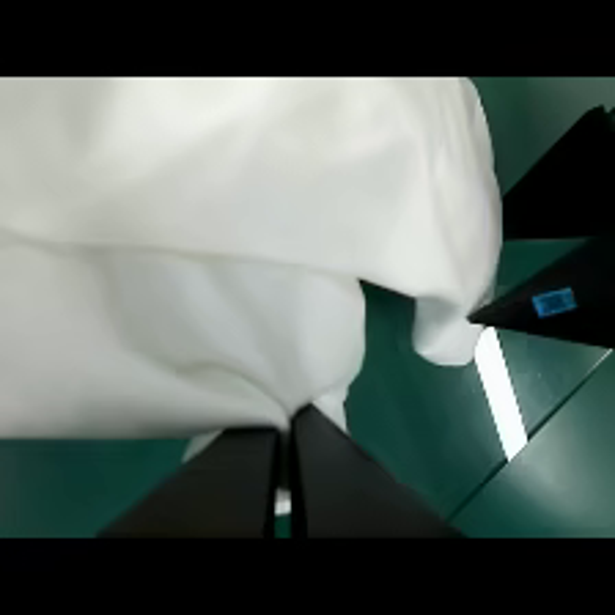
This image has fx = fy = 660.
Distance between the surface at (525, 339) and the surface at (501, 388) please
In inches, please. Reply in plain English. A straight line from the surface at (525, 339) to the surface at (501, 388) would be 1.5 in long.
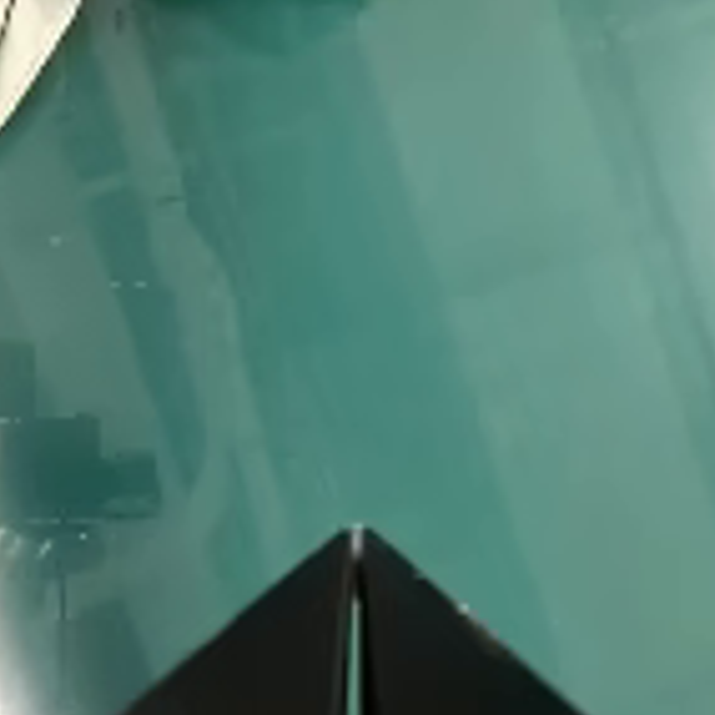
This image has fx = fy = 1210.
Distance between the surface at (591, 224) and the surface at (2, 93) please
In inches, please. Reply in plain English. A straight line from the surface at (591, 224) to the surface at (2, 93) would be 8.2 in long.
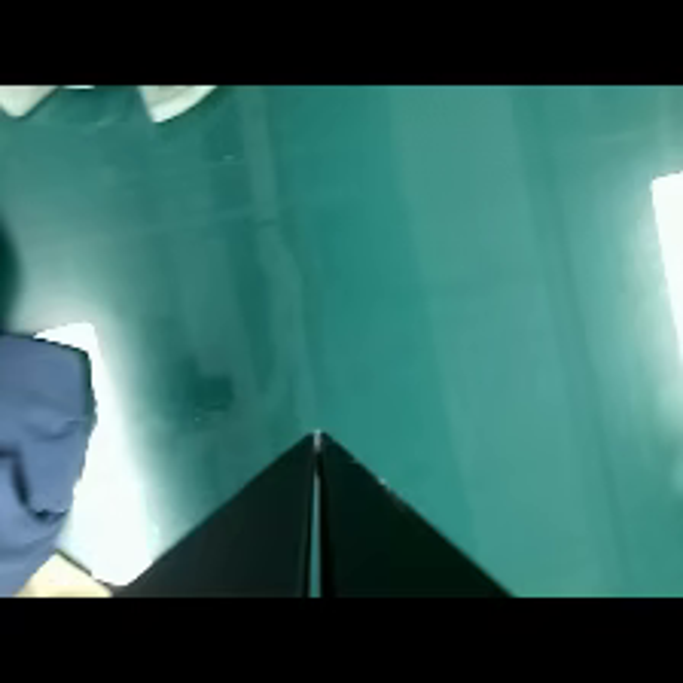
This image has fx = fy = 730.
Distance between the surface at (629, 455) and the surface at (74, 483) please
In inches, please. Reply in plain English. A straight line from the surface at (629, 455) to the surface at (74, 483) would be 14.6 in long.
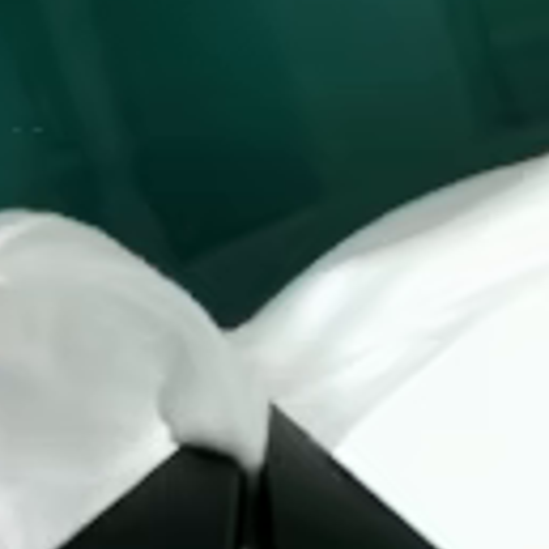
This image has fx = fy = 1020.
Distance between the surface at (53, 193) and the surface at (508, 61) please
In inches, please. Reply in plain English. A straight line from the surface at (53, 193) to the surface at (508, 61) would be 8.5 in long.
